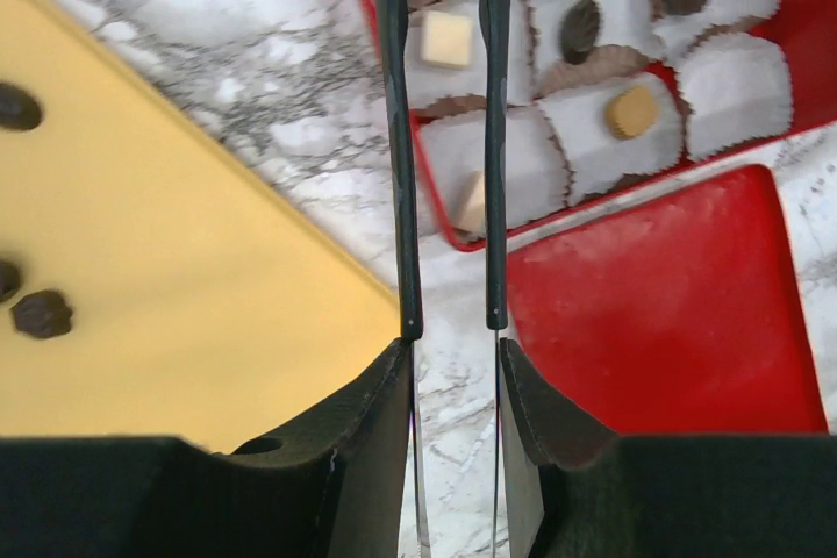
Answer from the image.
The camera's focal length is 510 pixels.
> Say someone nudges the red lid straight away from the middle of the picture. Would it slide left or right?
right
> Reading the photo left to right like a line of English text, do you come to the red lid before or after the photo's centre?
after
> In top-left-origin pixel coordinates, would checking whether the y of the cream cube seen at x=445, y=45 exceeds the y of the red lid return true?
no
